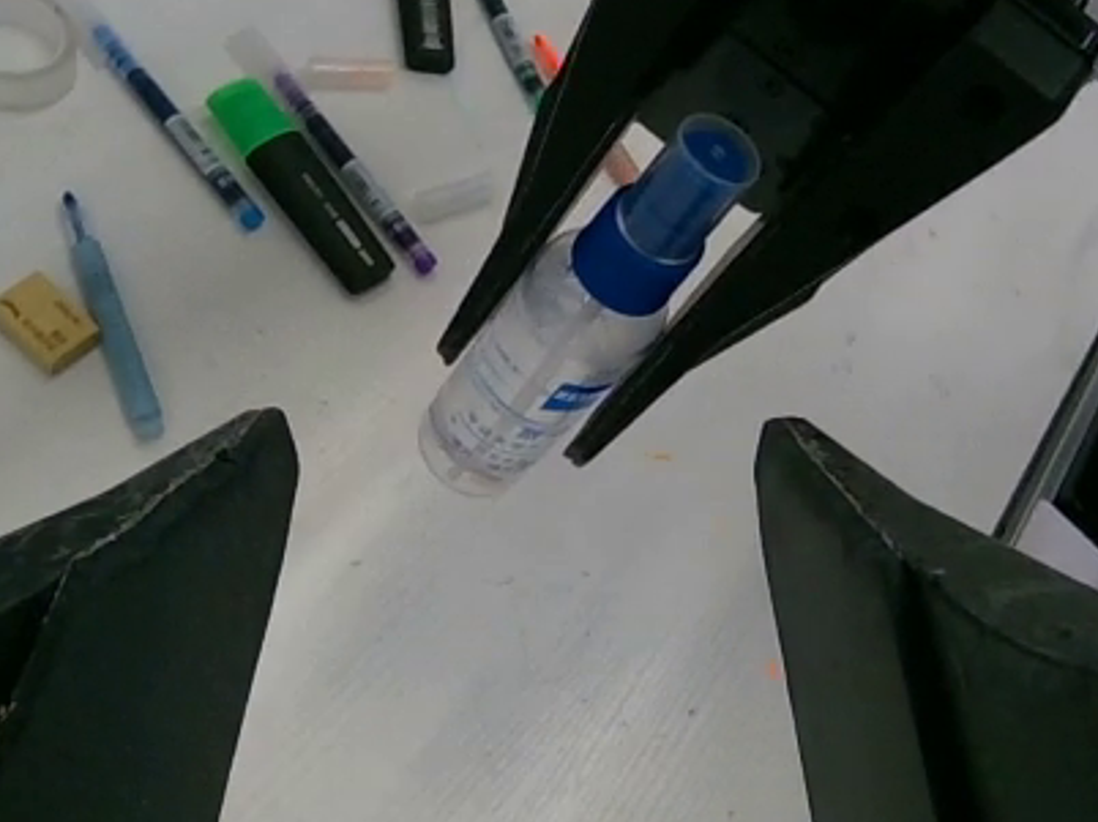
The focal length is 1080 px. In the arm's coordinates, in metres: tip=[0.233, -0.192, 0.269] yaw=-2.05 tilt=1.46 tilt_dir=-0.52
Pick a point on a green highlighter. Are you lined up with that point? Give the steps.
Green highlighter: pixel (299, 181)
Going straight down, the gripper lands at: (280, 756)
Gap right in the picture: about -0.027 m
Gap up in the picture: about 0.218 m
Picture right, in the arm's axes = (cos(yaw), sin(yaw)) = (cos(-2.05), sin(-2.05)) = (-0.461, -0.887)
Picture up, in the arm's axes = (-sin(yaw), cos(yaw)) = (0.887, -0.461)
Move = gap right * picture right + gap up * picture up = -0.027 * (-0.461, -0.887) + 0.218 * (0.887, -0.461) = (0.206, -0.077) m
New position = tip + move = (0.233, -0.192) + (0.206, -0.077) = (0.439, -0.269) m
Distance to move = sqrt(0.206^2 + (-0.077)^2) = 0.220 m
Lined up (within 0.02 m)? 0.220 >= 0.02, so no
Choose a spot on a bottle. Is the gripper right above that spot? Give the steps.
Bottle: pixel (555, 337)
Going straight down, the gripper lands at: (280, 756)
Gap right in the picture: about 0.022 m
Gap up in the picture: about 0.049 m
Picture right, in the arm's axes = (cos(yaw), sin(yaw)) = (cos(-2.05), sin(-2.05)) = (-0.461, -0.887)
Picture up, in the arm's axes = (-sin(yaw), cos(yaw)) = (0.887, -0.461)
Move = gap right * picture right + gap up * picture up = 0.022 * (-0.461, -0.887) + 0.049 * (0.887, -0.461) = (0.033, -0.042) m
New position = tip + move = (0.233, -0.192) + (0.033, -0.042) = (0.266, -0.234) m
Distance to move = sqrt(0.033^2 + (-0.042)^2) = 0.053 m
Lined up (within 0.02 m)? 0.053 >= 0.02, so no
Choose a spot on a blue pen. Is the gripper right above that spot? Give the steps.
Blue pen: pixel (110, 312)
Going straight down, the gripper lands at: (280, 756)
Gap right in the picture: about -0.085 m
Gap up in the picture: about 0.145 m
Picture right, in the arm's axes = (cos(yaw), sin(yaw)) = (cos(-2.05), sin(-2.05)) = (-0.461, -0.887)
Picture up, in the arm's axes = (-sin(yaw), cos(yaw)) = (0.887, -0.461)
Move = gap right * picture right + gap up * picture up = -0.085 * (-0.461, -0.887) + 0.145 * (0.887, -0.461) = (0.168, 0.009) m
New position = tip + move = (0.233, -0.192) + (0.168, 0.009) = (0.401, -0.183) m
Distance to move = sqrt(0.168^2 + 0.009^2) = 0.168 m
Lined up (within 0.02 m)? 0.168 >= 0.02, so no
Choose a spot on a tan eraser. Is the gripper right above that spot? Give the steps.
Tan eraser: pixel (45, 323)
Going straight down, the gripper lands at: (280, 756)
Gap right in the picture: about -0.105 m
Gap up in the picture: about 0.135 m
Picture right, in the arm's axes = (cos(yaw), sin(yaw)) = (cos(-2.05), sin(-2.05)) = (-0.461, -0.887)
Picture up, in the arm's axes = (-sin(yaw), cos(yaw)) = (0.887, -0.461)
Move = gap right * picture right + gap up * picture up = -0.105 * (-0.461, -0.887) + 0.135 * (0.887, -0.461) = (0.168, 0.031) m
New position = tip + move = (0.233, -0.192) + (0.168, 0.031) = (0.401, -0.161) m
Distance to move = sqrt(0.168^2 + 0.031^2) = 0.171 m
Lined up (within 0.02 m)? 0.171 >= 0.02, so no
